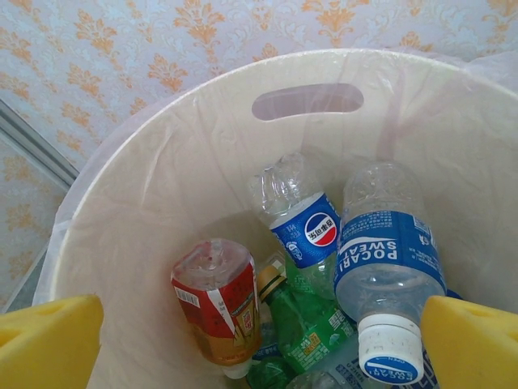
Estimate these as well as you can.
For the blue-labelled bottle at (389, 271) to stay on its side of the gripper but get farther away, must it move right or left in the camera's view?
right
Compared with the spot now at the image centre, does the blue-labelled bottle at (389, 271) slip out of the picture earlier or later when the camera turns left?
earlier
